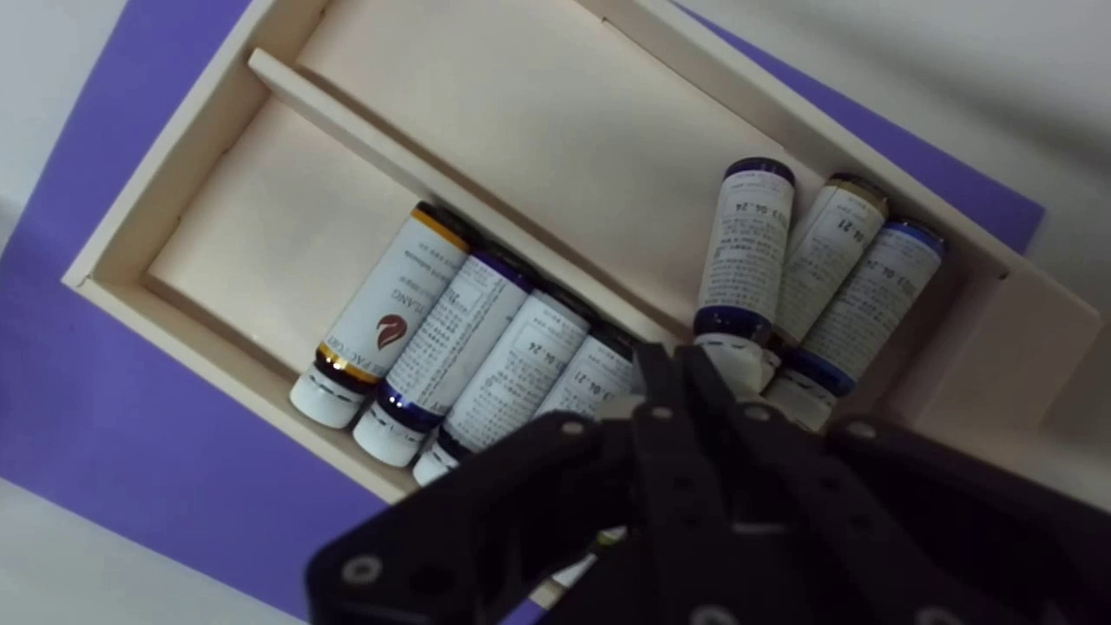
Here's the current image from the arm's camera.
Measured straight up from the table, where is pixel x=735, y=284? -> 1.6 inches.
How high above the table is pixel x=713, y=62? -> 1.0 inches.
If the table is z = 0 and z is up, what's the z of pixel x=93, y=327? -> 0.0 inches.
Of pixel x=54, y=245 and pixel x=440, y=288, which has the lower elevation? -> Pixel x=54, y=245.
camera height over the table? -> 9.1 inches.
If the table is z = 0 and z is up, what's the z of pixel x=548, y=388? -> 0.8 inches.
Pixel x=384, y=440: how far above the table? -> 0.9 inches.
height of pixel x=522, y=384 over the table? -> 1.0 inches.
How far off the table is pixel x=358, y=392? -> 0.8 inches.
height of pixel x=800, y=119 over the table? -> 1.1 inches.
